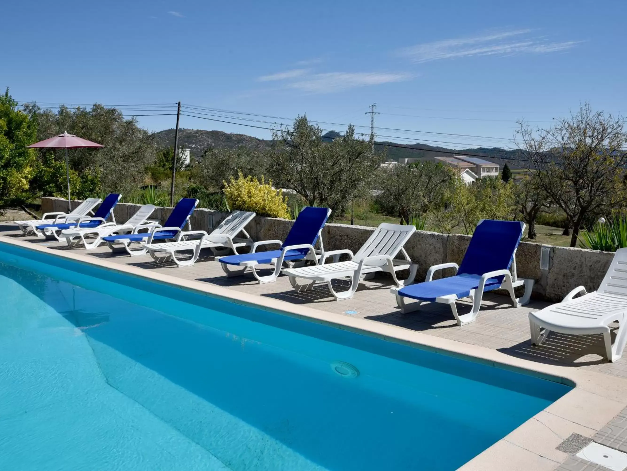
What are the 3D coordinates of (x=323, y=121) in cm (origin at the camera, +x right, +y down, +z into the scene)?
(43, -479, 2151)

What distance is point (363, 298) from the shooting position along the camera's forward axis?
6459mm

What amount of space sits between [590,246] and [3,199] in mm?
16109

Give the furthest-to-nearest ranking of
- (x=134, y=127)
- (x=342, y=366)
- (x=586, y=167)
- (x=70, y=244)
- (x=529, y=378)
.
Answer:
(x=134, y=127) → (x=586, y=167) → (x=70, y=244) → (x=342, y=366) → (x=529, y=378)

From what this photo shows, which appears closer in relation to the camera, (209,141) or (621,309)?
(621,309)

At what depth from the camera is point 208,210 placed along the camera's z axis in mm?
10687

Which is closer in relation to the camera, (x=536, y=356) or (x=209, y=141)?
(x=536, y=356)

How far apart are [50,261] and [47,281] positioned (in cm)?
127

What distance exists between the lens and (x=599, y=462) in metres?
2.56

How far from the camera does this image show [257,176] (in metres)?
27.6

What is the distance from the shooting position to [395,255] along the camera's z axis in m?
7.13

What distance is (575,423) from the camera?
302cm

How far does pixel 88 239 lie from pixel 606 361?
11.2 metres

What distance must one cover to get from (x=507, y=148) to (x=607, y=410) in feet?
58.8

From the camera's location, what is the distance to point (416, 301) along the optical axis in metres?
6.09

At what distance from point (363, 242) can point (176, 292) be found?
2873mm

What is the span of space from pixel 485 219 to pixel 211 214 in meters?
6.12

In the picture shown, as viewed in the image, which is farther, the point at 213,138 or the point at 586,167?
the point at 213,138

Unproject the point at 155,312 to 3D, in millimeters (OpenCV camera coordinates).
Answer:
(-2131, 1040, 6916)

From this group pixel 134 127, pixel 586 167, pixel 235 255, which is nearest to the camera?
pixel 235 255

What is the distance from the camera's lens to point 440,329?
5.04 metres

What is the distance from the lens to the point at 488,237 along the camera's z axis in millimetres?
6065

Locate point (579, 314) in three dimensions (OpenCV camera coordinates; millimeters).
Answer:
(2209, 652, 4209)
